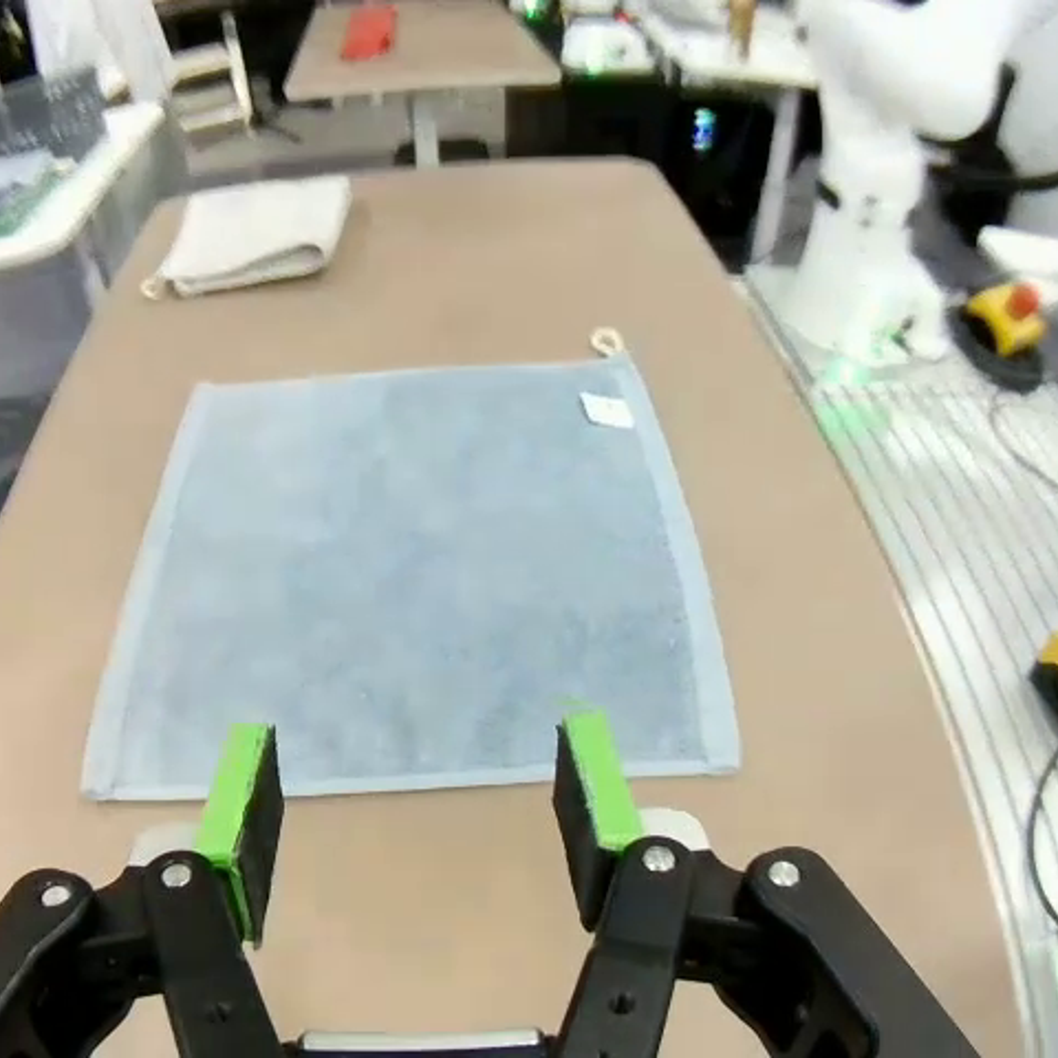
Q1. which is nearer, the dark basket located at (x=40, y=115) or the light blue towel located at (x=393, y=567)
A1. The light blue towel.

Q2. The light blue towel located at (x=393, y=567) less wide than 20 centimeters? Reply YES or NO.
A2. NO.

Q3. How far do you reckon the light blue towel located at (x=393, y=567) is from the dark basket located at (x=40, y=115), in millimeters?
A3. About 987 millimeters.

